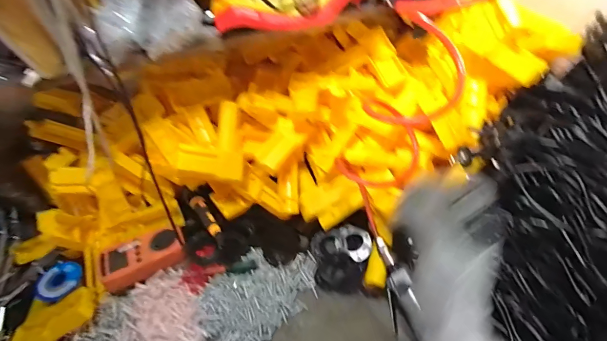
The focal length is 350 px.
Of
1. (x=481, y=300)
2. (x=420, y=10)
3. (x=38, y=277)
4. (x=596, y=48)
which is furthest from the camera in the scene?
(x=38, y=277)

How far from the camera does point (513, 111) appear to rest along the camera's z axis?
1.663 feet

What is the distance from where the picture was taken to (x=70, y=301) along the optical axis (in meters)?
0.50

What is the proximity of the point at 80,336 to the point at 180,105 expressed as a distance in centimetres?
37.7

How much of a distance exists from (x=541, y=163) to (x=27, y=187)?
2.645ft

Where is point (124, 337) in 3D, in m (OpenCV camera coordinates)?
(-0.251, 0.235, 0.492)

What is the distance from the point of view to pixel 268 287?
535mm

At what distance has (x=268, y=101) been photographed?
1.970 ft

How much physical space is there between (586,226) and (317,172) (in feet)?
1.22

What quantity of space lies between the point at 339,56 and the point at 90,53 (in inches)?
15.42

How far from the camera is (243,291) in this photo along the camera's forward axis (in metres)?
0.53

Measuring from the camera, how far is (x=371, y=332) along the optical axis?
1.621 ft

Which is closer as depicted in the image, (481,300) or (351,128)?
(481,300)

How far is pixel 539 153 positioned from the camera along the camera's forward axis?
0.44 metres

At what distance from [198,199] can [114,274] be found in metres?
0.16

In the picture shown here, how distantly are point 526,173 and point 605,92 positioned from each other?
13.5 centimetres

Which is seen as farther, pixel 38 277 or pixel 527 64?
pixel 38 277

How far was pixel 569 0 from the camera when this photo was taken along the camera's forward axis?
474mm

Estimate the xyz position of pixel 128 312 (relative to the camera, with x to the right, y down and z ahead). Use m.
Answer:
(-0.255, 0.207, 0.511)

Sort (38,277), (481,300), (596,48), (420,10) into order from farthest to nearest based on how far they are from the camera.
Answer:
(38,277) → (596,48) → (420,10) → (481,300)

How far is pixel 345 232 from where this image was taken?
0.59 m

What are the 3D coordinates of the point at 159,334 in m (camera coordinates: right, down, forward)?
(-0.204, 0.233, 0.497)

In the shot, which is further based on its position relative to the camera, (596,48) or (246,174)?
(246,174)
